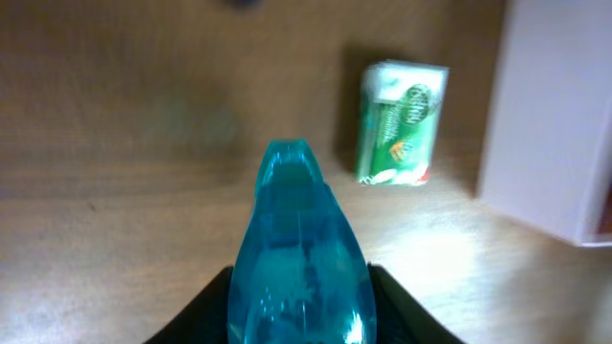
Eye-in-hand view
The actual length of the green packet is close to 9 cm.
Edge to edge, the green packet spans 6 cm.
